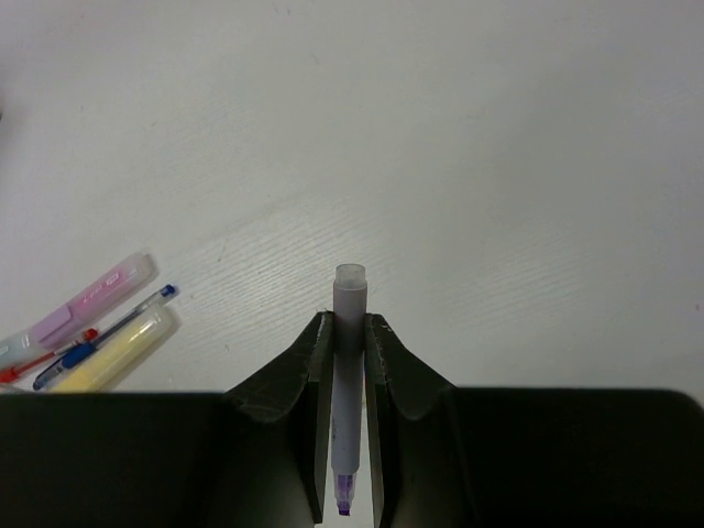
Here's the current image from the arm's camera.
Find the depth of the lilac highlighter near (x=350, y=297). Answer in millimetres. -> It's about 138 mm away.
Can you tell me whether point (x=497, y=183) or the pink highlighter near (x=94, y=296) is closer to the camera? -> The nearer one is point (x=497, y=183).
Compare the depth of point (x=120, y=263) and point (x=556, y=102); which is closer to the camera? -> point (x=556, y=102)
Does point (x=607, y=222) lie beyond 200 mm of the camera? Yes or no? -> Yes.
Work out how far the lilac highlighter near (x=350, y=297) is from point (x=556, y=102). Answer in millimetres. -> It's about 236 mm.
